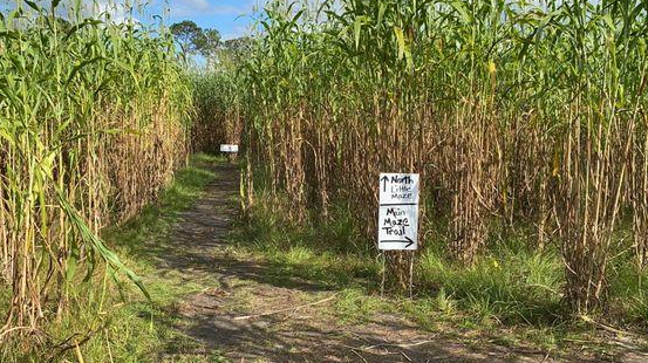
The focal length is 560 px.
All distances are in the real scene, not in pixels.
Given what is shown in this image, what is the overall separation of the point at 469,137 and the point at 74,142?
2.84 metres

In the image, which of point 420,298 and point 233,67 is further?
point 233,67

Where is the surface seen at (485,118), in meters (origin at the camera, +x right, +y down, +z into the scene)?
(1.13, -0.44, 3.94)

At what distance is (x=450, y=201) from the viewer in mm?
4460

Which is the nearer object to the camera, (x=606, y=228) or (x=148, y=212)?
(x=606, y=228)

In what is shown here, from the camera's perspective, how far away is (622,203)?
3733 mm

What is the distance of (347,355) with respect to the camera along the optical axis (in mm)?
2728

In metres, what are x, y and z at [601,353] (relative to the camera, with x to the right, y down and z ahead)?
(1.32, 0.82, 2.67)

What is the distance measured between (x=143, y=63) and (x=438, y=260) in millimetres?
4077

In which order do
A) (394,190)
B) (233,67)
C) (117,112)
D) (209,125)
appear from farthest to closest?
(209,125) → (233,67) → (117,112) → (394,190)

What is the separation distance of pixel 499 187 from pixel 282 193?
7.76ft

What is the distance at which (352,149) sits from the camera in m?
5.14

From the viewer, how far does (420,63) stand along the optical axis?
12.2 ft

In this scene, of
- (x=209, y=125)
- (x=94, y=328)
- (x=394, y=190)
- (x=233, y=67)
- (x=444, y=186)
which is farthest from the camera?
(x=209, y=125)

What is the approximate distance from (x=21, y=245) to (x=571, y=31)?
2.83m

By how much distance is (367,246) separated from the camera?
14.4 feet

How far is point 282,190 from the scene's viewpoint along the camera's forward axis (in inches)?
237

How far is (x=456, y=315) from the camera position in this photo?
127 inches

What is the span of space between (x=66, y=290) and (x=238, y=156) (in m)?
12.3

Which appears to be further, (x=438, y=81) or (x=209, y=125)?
(x=209, y=125)

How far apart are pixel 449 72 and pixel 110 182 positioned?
387 cm

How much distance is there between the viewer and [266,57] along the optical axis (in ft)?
19.8

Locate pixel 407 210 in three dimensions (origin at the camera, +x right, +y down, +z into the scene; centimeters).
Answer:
(52, 18, 350)
